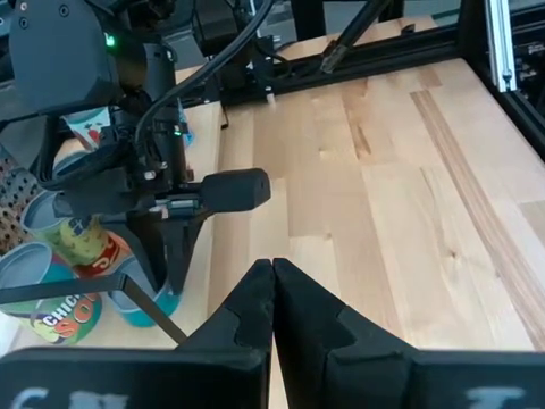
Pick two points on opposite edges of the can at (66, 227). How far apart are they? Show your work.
Real size ≈ 10.4 cm
Edges: (34, 200), (111, 267)
Size in the image = sqrt((111 - 34)^2 + (267 - 200)^2) = 102 px
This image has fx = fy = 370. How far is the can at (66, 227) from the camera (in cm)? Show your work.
Depth = focal length * real size / size in the image = 370 * 10.4 / 102 = 37.7 cm
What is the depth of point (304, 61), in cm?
63.1
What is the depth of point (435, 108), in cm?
50.4
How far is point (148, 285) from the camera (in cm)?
34.1
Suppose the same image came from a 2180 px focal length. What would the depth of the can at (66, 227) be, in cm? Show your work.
Depth = focal length * real size / size in the image = 2180 * 10.4 / 102 = 222.3 cm
